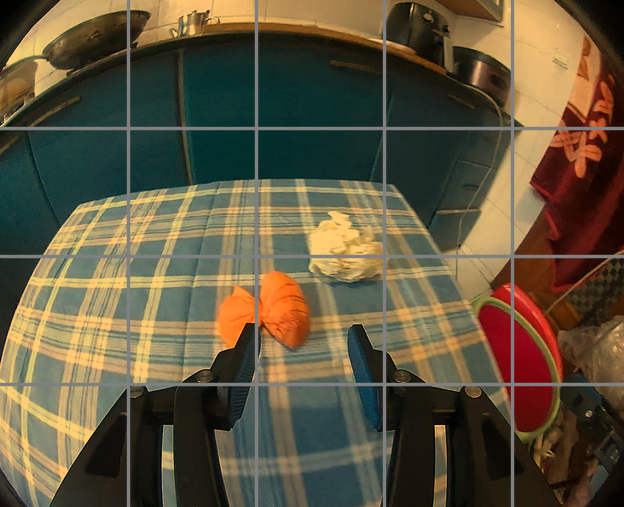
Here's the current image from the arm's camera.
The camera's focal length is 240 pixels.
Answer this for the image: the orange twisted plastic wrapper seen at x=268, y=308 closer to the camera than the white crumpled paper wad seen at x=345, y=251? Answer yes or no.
Yes.

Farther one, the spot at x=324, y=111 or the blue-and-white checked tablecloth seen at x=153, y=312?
The spot at x=324, y=111.

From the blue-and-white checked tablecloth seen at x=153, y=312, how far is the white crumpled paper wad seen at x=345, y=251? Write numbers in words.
Seventeen centimetres.

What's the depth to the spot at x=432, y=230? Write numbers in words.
Ninety-six centimetres.

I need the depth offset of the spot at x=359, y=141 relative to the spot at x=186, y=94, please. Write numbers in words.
Twenty-two centimetres.

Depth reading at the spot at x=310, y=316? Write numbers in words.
Nineteen centimetres.

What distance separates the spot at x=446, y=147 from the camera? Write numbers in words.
Sixty-six centimetres.

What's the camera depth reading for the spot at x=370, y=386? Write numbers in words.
Seven centimetres.

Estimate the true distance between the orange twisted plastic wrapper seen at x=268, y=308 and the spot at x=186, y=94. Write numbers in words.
Forty-three centimetres.

